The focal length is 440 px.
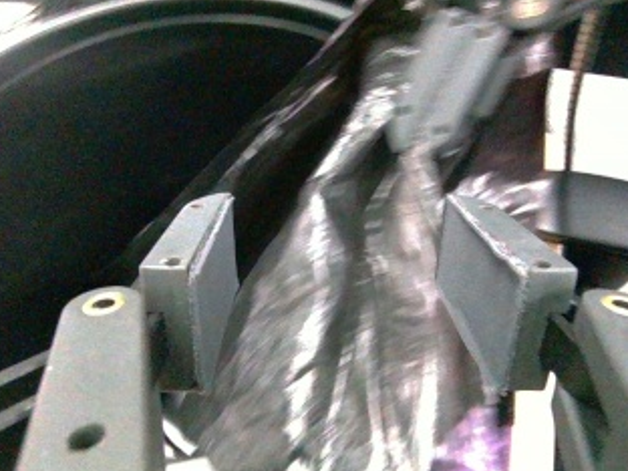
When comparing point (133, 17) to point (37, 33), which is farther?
point (133, 17)

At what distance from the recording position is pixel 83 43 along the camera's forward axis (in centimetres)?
23.4

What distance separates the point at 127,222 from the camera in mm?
308

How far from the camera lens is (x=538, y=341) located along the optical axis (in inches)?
3.05

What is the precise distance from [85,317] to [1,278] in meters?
0.192

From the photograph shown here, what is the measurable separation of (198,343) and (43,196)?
0.702ft

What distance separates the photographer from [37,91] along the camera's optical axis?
0.740ft

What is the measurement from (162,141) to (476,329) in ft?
0.855

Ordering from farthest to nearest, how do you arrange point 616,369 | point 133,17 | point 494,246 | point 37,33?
point 133,17 > point 37,33 > point 494,246 > point 616,369

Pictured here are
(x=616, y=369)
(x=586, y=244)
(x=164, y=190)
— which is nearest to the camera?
(x=616, y=369)

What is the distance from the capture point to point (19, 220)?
0.234 metres

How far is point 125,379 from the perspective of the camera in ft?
0.196

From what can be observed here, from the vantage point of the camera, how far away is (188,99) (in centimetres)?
28.5

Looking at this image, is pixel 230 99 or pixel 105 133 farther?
pixel 230 99

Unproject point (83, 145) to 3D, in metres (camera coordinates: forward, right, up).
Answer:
(0.259, -0.138, 0.054)

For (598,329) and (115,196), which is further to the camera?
(115,196)

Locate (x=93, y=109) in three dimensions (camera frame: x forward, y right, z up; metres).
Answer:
(0.253, -0.129, 0.074)

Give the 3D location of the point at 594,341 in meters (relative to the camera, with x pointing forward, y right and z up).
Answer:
(0.065, 0.042, -0.016)

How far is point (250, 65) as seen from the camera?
0.903 ft

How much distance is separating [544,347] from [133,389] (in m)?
0.067

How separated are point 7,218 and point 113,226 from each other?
0.076 meters

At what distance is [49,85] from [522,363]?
255mm

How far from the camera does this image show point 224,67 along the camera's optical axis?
0.275 meters
